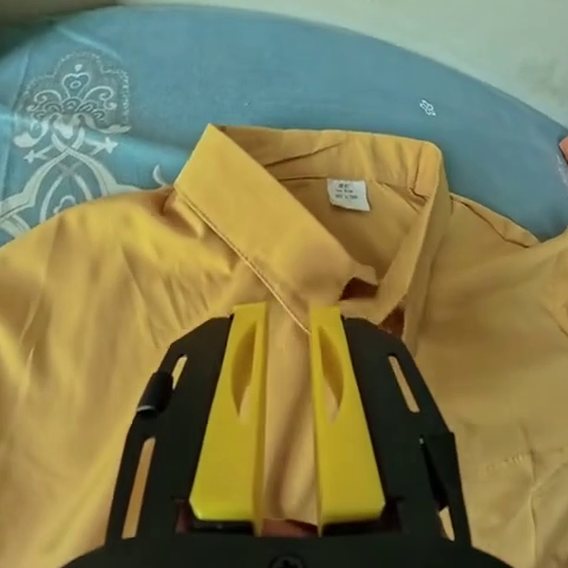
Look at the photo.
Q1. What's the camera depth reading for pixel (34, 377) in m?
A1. 0.168 m

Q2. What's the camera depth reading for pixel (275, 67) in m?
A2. 0.309 m

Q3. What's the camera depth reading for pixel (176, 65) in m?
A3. 0.277 m

